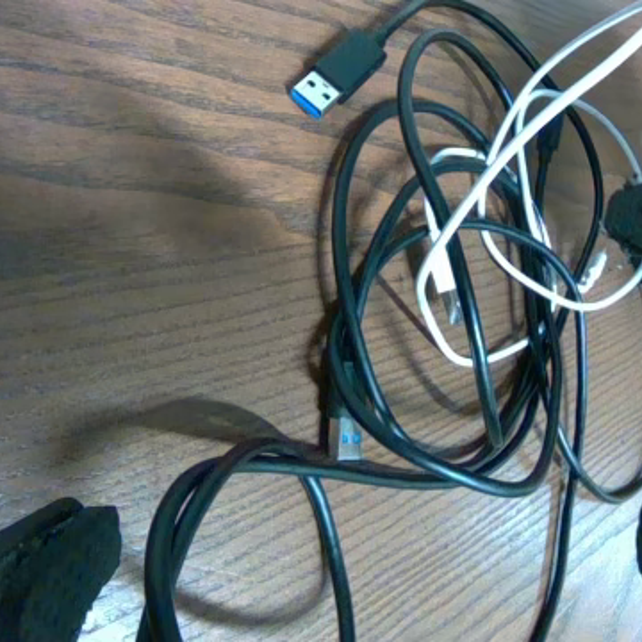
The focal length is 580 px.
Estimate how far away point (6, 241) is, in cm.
12.5
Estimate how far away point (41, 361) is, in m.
0.128
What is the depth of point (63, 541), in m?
0.085
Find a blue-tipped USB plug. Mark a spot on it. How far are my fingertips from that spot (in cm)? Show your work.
Where the fingertips would meet: at (374, 527), depth ≈ 9.5 cm
Blue-tipped USB plug: at (345, 68), depth ≈ 19.2 cm
Forward = object depth - fingertip depth = 19.2 - 9.5 = 9.7 cm
Right of the fingertips ≈ -1.1 cm
Down from the fingertips ≈ -11.8 cm
Total distance = √(forward² + right² + down²) = √(9.7² + (-1.1)² + (-11.8)²) = 15.3 cm
